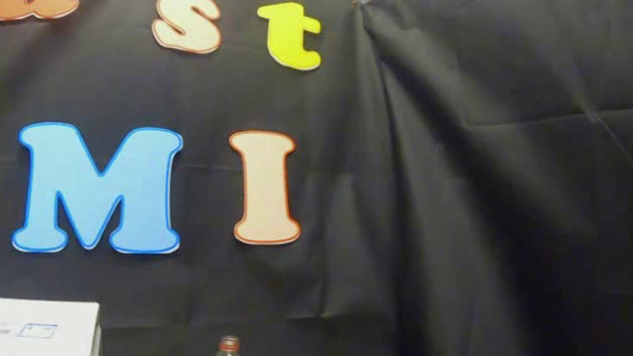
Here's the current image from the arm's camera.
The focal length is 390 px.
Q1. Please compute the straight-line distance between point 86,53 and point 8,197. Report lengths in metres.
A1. 0.408 m

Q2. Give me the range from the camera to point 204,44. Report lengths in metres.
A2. 0.882 m

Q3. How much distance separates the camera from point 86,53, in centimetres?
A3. 71.6 cm

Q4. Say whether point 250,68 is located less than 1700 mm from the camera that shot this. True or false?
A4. True

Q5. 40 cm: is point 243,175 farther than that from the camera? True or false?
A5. True

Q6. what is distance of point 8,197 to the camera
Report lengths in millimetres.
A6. 568 mm

